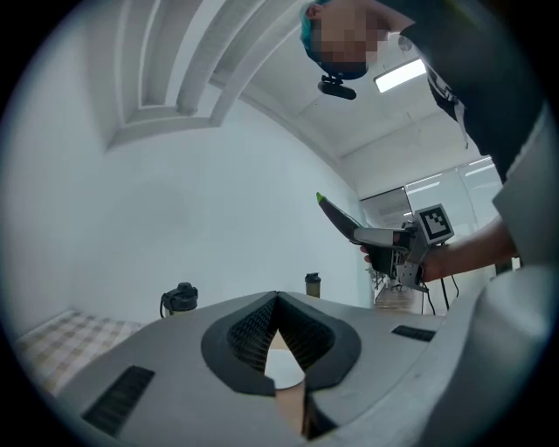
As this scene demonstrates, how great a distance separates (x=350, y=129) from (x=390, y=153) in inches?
36.40

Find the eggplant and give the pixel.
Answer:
(336, 217)

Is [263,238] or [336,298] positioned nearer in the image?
[263,238]

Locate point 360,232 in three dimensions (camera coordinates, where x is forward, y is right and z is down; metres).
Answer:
(0.237, 0.161, 0.018)

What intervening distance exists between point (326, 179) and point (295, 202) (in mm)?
781

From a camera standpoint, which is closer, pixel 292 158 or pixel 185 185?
pixel 185 185

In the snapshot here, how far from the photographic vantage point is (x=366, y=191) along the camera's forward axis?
2298mm

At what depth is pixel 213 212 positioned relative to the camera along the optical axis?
1.942ft

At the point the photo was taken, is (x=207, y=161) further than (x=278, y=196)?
No

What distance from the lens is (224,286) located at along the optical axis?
54.8 cm

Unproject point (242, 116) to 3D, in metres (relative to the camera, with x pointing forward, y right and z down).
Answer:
(0.838, -0.288, -0.834)

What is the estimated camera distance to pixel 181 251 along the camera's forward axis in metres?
0.464

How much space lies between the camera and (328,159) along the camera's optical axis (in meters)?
2.143

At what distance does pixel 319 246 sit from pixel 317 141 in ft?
6.169

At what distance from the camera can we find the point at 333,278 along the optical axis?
46.48 inches

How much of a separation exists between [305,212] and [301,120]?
1.707 metres

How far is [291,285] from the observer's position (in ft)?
2.675

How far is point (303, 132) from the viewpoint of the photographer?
174.2 centimetres
